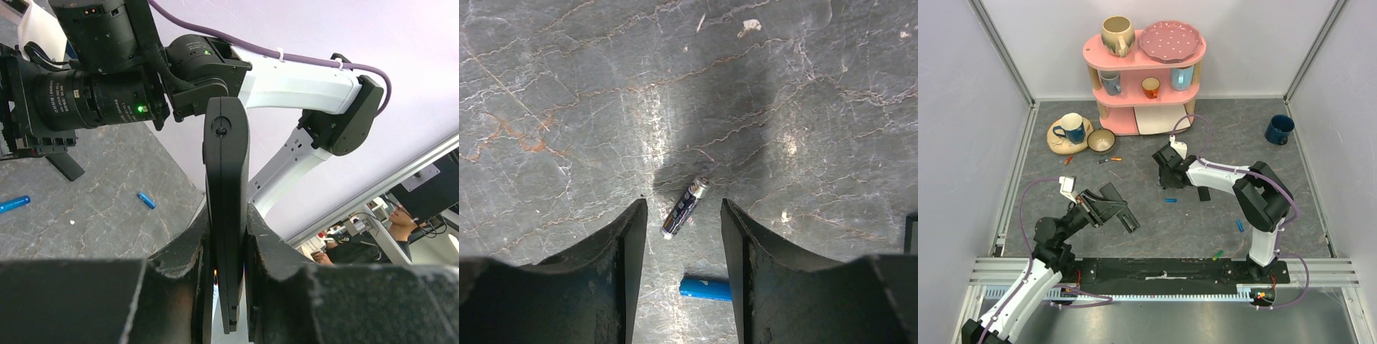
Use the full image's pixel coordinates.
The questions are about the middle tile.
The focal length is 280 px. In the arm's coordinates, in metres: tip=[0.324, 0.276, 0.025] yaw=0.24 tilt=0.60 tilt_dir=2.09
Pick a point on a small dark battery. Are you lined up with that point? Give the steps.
Small dark battery: at (684, 197)
Spot straight below the gripper: (684, 203)
Gap right in the picture ≈ 0.000 m
Gap up in the picture ≈ 0.003 m
Picture right, in the arm's axes = (cos(yaw), sin(yaw)) = (cos(0.24), sin(0.24)) = (0.971, 0.238)
Picture up, in the arm's axes = (-sin(yaw), cos(yaw)) = (-0.238, 0.971)
Move = gap right × picture right + gap up × picture up = 0.000 × (0.971, 0.238) + 0.003 × (-0.238, 0.971) = (-0.001, 0.003) m
Goal = tip + move = (0.324, 0.276) + (-0.001, 0.003) = (0.323, 0.279) m
Distance to move = √((-0.001)² + 0.003²) = 0.003 m
Lined up (within 0.02 m)? 0.003 < 0.02, so yes
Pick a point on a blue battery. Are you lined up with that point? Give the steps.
Blue battery: at (706, 288)
Spot straight below the gripper: (684, 203)
Gap right in the picture ≈ 0.012 m
Gap up in the picture ≈ -0.059 m
Picture right, in the arm's axes = (cos(yaw), sin(yaw)) = (cos(0.24), sin(0.24)) = (0.971, 0.238)
Picture up, in the arm's axes = (-sin(yaw), cos(yaw)) = (-0.238, 0.971)
Move = gap right × picture right + gap up × picture up = 0.012 × (0.971, 0.238) + (-0.059) × (-0.238, 0.971) = (0.026, -0.054) m
Goal = tip + move = (0.324, 0.276) + (0.026, -0.054) = (0.350, 0.222) m
Distance to move = √(0.026² + (-0.054)²) = 0.060 m
Lined up (within 0.02 m)? 0.060 ≥ 0.02, so no
